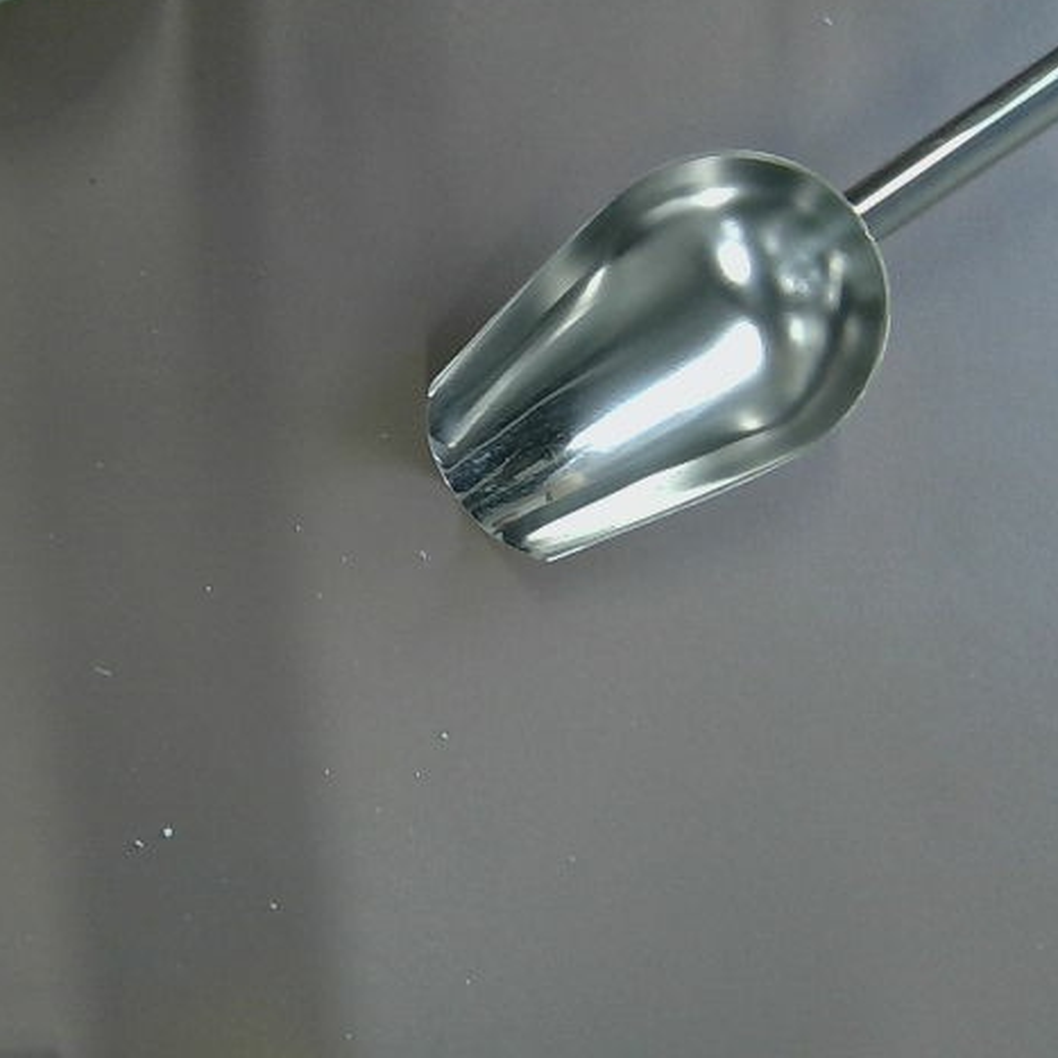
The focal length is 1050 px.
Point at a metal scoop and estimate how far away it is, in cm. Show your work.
Position in the image: (676, 359)
Edges: (712, 155), (880, 357)
Span in pixels = sqrt((880 - 712)^2 + (357 - 155)^2) = 263 px
Real span: about 8.0 cm
Depth = focal length * real span / span in pixels = 1050 * 8.0 / 263 = 31.9 cm
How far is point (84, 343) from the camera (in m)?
0.361
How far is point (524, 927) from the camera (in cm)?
36.4
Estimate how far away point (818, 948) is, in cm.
36.2
